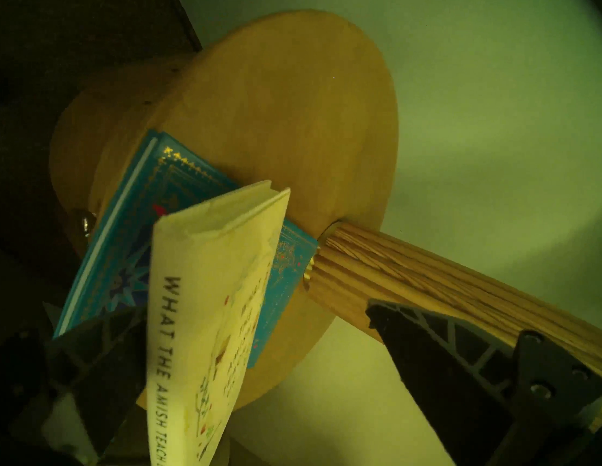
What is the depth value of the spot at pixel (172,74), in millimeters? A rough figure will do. 214 millimetres.
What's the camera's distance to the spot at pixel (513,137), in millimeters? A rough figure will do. 399 millimetres.
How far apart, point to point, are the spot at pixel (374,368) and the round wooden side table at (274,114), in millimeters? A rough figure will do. 1033 millimetres.
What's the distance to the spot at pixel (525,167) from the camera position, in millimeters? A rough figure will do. 424 millimetres.
